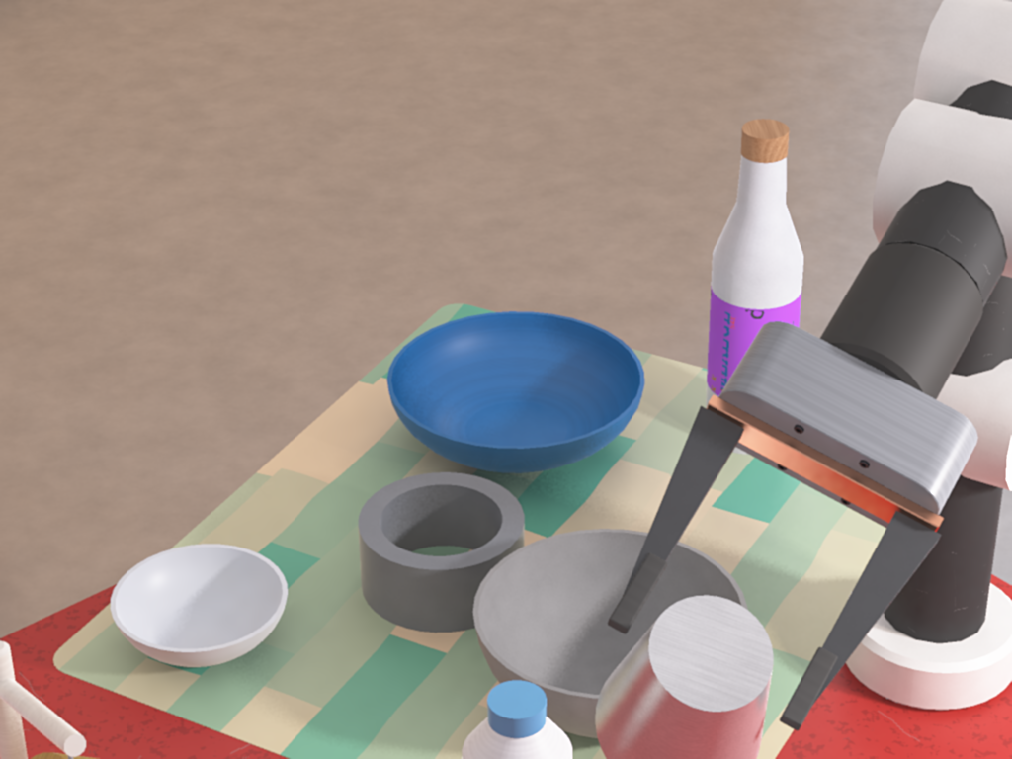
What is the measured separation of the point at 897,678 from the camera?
129.2 centimetres

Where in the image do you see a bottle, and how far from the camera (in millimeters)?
[753,256], 1450 millimeters

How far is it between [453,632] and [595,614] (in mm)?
88

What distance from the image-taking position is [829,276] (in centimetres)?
304.5

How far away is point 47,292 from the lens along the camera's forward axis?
9.929ft

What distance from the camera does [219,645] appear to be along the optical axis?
51.40 inches

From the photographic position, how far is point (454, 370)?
5.203 ft

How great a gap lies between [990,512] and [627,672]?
1.188ft

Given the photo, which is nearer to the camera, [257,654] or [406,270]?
[257,654]

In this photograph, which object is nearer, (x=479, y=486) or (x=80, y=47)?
(x=479, y=486)

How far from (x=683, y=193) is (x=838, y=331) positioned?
2208mm

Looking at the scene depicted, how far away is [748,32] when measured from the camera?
374.9 cm

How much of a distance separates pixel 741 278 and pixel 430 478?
0.242 metres

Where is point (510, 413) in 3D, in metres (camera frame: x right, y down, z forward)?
(0.003, 0.024, 1.565)

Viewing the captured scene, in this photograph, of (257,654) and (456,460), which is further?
(456,460)

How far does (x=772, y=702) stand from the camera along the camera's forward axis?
51.47 inches

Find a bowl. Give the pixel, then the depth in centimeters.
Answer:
[199,604], 138.4 centimeters

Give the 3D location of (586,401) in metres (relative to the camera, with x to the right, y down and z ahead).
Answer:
(0.057, 0.016, 1.567)

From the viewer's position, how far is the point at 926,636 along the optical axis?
4.252 feet
